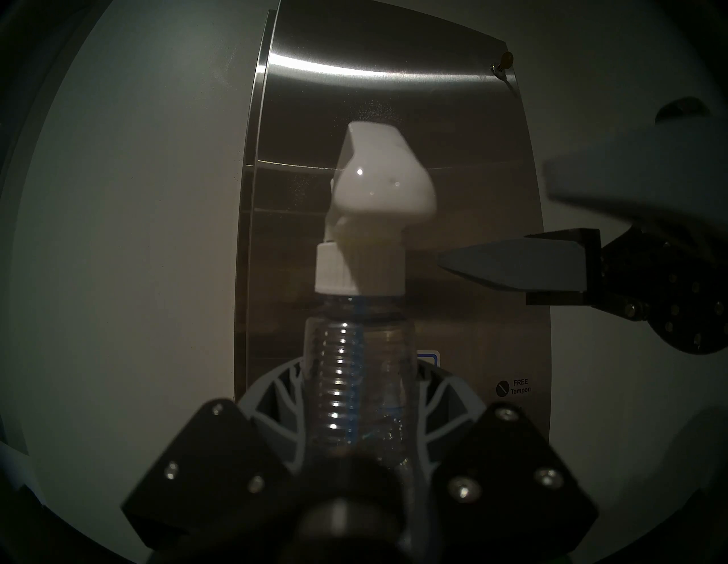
closest between the surface at (x=495, y=163) and the surface at (x=163, y=390): the surface at (x=163, y=390)
the surface at (x=231, y=204) camera range: 234 mm
the surface at (x=171, y=71)–the surface at (x=284, y=328) distance: 315 mm
measured depth of the surface at (x=171, y=71): 249 mm
Distance (the surface at (x=492, y=106), the surface at (x=463, y=141)): 74 mm
real distance the surface at (x=495, y=163) to the surface at (x=163, y=390): 386 mm
